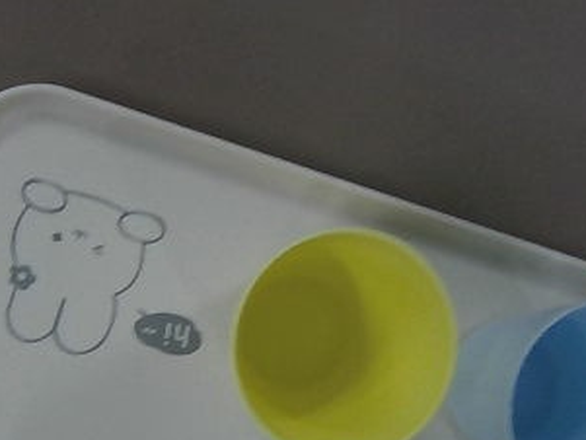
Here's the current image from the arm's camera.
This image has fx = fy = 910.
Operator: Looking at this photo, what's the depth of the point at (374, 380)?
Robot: approx. 35.6cm
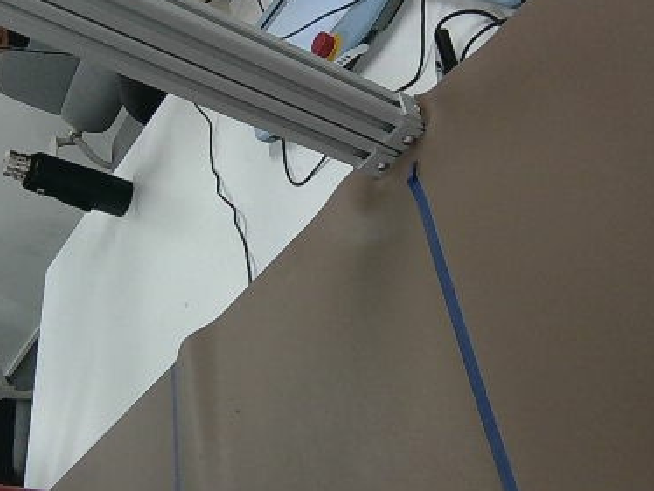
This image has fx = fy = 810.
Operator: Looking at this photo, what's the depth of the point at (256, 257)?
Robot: approx. 101.9cm
